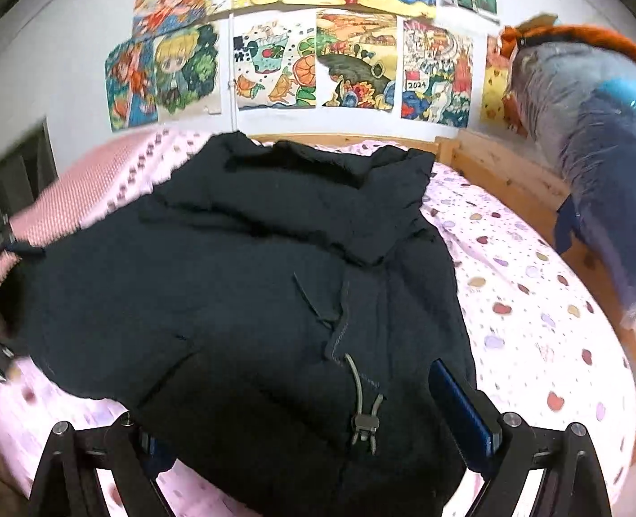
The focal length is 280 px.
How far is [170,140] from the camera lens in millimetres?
586

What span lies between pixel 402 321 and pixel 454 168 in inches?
32.26

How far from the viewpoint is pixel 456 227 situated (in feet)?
1.111

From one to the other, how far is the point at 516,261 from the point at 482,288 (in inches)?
2.82

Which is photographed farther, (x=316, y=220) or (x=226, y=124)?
(x=226, y=124)

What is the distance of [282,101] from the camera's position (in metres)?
0.792

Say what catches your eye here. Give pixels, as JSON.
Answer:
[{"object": "grey drawcord toggle", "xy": [363, 422]}, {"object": "jacket", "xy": [244, 294]}]

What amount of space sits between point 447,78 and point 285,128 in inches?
23.40

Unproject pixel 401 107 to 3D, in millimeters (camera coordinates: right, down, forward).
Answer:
(277, -510, 806)

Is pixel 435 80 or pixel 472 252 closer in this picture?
pixel 472 252

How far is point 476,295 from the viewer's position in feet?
0.776

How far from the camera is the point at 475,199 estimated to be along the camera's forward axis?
0.429 meters

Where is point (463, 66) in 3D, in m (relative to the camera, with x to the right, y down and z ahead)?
(0.508, -0.689, 0.705)

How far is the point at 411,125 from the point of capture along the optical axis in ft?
2.741

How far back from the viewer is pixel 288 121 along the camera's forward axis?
82.9 cm

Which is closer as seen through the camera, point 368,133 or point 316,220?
point 316,220

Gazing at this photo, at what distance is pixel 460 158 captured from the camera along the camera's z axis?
0.802 metres

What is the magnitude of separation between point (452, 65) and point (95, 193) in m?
1.094
